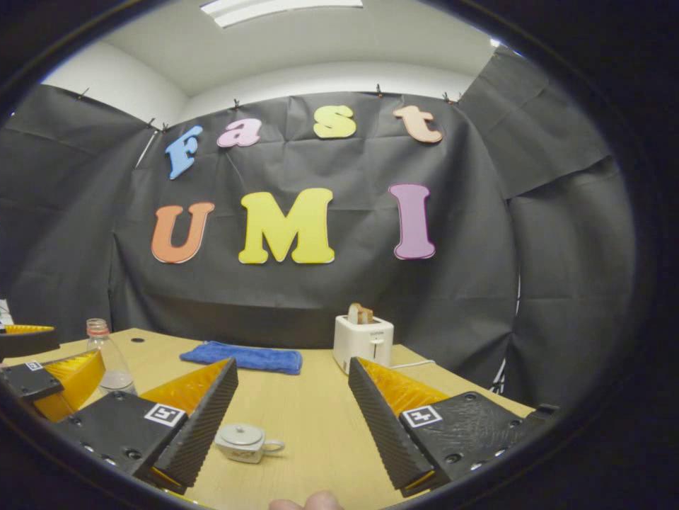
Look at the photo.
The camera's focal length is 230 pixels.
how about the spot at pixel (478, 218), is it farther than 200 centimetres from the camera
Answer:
no
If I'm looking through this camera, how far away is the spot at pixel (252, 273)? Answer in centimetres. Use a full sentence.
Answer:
Measured from the camera, the spot at pixel (252, 273) is 85.0 centimetres away.
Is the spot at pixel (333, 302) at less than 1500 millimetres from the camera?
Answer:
yes
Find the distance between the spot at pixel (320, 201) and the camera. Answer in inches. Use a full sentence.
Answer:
Relative to the camera, the spot at pixel (320, 201) sits at a depth of 35.0 inches.
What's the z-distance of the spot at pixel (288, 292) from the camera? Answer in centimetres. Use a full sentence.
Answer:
The camera sees the spot at pixel (288, 292) at a depth of 83.3 centimetres.
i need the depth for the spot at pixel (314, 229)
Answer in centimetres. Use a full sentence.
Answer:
In this image, the depth of the spot at pixel (314, 229) is roughly 87.1 centimetres.
